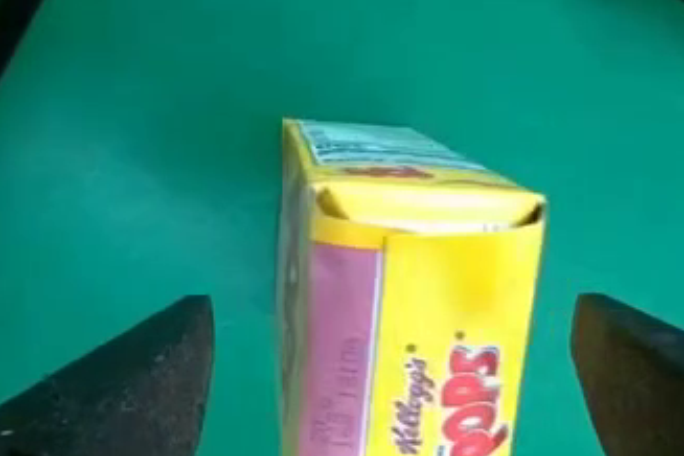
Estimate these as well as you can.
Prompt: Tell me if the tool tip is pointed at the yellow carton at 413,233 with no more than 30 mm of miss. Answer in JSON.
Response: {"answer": true}

